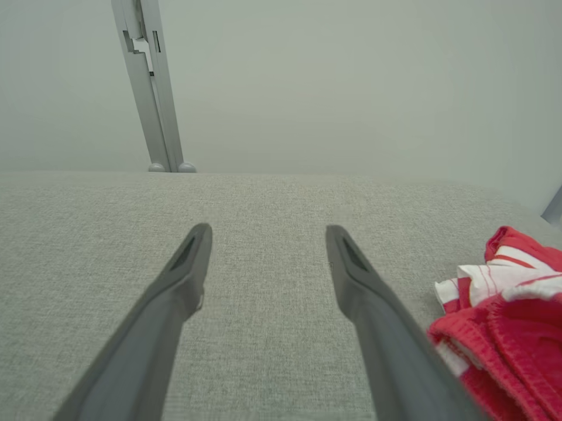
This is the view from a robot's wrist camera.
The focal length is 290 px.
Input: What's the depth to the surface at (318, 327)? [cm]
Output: 18.4 cm.
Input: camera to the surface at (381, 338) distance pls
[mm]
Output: 68 mm.
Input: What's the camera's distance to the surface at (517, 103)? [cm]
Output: 60.3 cm.
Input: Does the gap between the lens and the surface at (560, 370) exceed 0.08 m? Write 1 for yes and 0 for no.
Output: 1
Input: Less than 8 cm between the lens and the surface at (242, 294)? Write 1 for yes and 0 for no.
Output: 0
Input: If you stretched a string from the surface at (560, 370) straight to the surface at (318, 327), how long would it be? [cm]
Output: 11.7 cm.
